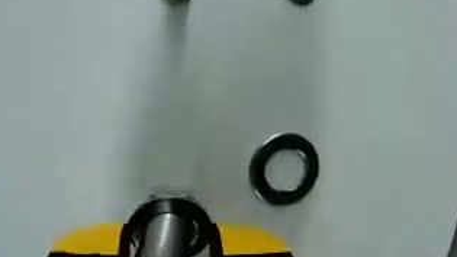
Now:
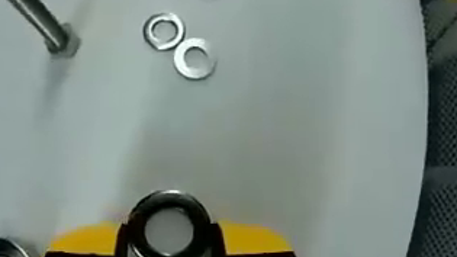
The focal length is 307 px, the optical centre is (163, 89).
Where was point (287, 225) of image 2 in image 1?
[392, 117]
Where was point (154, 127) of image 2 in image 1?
[281, 51]
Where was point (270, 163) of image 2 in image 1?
[371, 67]
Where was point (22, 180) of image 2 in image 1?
[166, 131]
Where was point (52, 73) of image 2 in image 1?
[173, 20]
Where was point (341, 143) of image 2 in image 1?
[414, 45]
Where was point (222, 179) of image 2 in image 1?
[341, 86]
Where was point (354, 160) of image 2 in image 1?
[425, 58]
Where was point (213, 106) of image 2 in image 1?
[322, 26]
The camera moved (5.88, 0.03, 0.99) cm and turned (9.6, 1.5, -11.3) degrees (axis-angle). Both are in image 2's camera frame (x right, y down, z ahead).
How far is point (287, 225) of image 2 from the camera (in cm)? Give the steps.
Match in image 1: (392, 117)
Lens distortion: too large to triangulate
Depth ~ 12.2 cm
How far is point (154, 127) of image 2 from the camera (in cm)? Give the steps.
Match in image 1: (281, 51)
Lens distortion: too large to triangulate
Depth ~ 13.5 cm
